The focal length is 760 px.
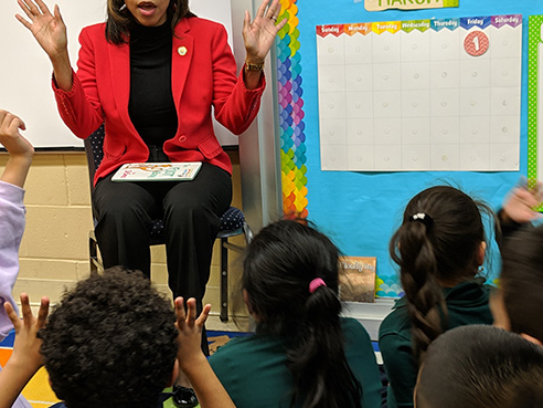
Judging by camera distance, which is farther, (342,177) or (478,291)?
(342,177)

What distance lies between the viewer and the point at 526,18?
248 cm

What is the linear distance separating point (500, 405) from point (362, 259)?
2.04m

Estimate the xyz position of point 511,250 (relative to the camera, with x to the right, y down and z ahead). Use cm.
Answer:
(33, 6, 103)

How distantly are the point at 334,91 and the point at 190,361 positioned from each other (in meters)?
1.73

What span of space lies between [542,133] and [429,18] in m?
0.54

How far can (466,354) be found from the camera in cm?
82

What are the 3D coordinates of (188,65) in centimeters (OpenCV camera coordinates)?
(-29, -48, 266)

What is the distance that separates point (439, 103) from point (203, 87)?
0.82 m

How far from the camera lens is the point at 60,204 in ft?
10.9

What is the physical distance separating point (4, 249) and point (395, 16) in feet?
5.48

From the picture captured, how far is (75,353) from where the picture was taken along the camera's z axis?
99 cm

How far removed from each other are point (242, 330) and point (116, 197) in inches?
36.6

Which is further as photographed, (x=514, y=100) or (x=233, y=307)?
(x=233, y=307)

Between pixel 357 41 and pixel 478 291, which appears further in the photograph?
pixel 357 41

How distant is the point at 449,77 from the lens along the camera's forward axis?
259 centimetres

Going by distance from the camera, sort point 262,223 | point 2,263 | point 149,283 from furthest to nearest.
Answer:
point 262,223, point 2,263, point 149,283

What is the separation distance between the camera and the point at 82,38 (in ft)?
9.11

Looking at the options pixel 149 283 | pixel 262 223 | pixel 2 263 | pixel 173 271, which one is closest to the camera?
pixel 149 283

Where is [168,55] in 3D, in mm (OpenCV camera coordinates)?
(-365, -524, 2727)

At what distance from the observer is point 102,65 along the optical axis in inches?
107

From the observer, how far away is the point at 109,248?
2433mm

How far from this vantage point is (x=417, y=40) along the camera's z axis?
2.60m
